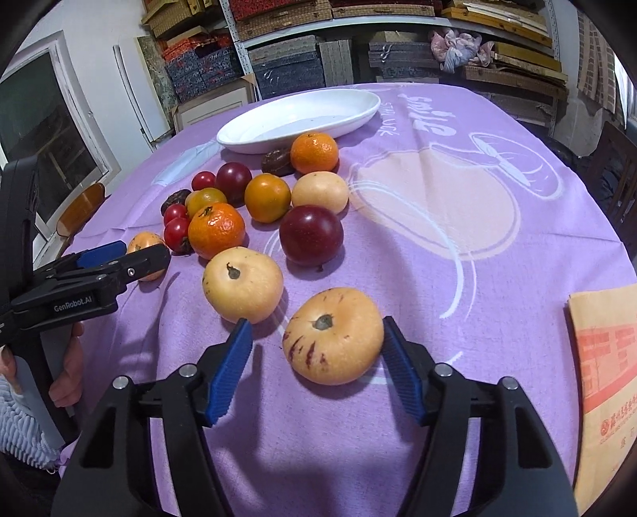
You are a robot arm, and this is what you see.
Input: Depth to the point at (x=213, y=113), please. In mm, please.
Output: 1209 mm
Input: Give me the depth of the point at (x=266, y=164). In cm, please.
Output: 24.0 cm
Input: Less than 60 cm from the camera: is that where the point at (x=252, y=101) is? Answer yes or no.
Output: No
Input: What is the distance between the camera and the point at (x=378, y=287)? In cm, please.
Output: 14.1 cm
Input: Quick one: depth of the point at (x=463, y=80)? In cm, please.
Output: 82.1 cm
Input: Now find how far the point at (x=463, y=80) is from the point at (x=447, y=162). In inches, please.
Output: 47.6 in
